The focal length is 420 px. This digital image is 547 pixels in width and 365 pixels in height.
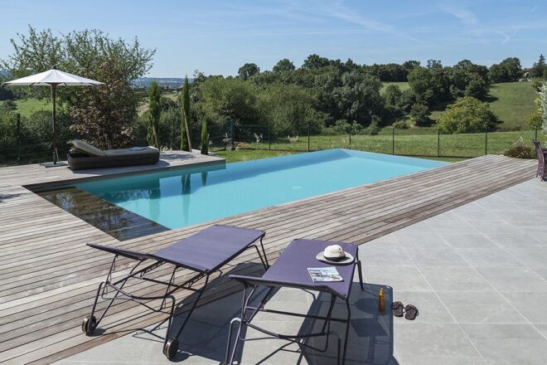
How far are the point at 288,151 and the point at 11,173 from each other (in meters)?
8.78

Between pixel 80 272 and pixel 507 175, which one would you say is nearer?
pixel 80 272

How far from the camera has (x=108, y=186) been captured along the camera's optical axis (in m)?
8.88

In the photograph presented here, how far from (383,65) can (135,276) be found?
5248cm

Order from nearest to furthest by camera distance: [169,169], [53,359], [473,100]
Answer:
[53,359] → [169,169] → [473,100]

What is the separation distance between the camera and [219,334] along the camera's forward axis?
2967 millimetres

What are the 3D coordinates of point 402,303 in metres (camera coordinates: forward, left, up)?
(3.44, -1.05, -0.99)

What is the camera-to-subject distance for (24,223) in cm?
552

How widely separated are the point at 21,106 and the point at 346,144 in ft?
40.7

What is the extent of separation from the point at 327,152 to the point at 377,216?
8.96 m

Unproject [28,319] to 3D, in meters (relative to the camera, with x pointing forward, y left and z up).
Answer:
(3.09, 1.80, -1.01)

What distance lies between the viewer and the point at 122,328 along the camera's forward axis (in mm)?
3025

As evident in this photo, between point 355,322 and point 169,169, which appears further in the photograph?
point 169,169

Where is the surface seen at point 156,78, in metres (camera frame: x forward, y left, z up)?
(14.27, 3.98, 3.53)

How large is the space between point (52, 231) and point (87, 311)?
240 cm

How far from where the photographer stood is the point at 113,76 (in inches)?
448

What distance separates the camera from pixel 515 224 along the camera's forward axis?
5734mm

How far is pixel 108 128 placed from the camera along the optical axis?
11156 mm

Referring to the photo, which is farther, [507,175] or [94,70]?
[94,70]

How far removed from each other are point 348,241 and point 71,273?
2.93 m

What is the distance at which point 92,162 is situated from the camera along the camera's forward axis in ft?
30.3

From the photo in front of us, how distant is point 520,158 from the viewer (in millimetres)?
11328

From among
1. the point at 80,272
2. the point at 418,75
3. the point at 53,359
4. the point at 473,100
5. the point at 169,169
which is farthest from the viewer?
the point at 418,75
